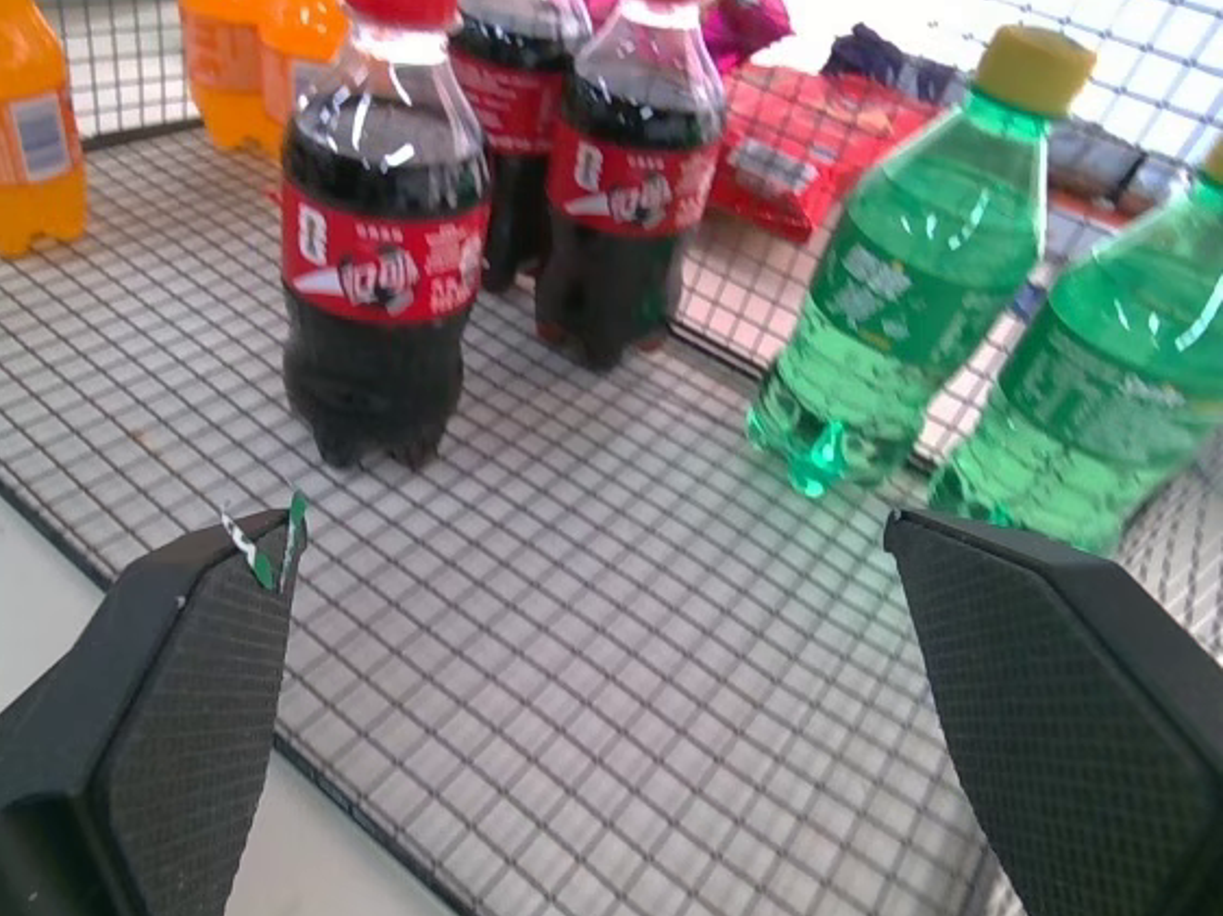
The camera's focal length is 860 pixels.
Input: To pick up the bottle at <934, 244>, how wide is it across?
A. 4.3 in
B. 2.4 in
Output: B
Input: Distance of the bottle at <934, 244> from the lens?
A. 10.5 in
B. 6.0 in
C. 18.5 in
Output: A
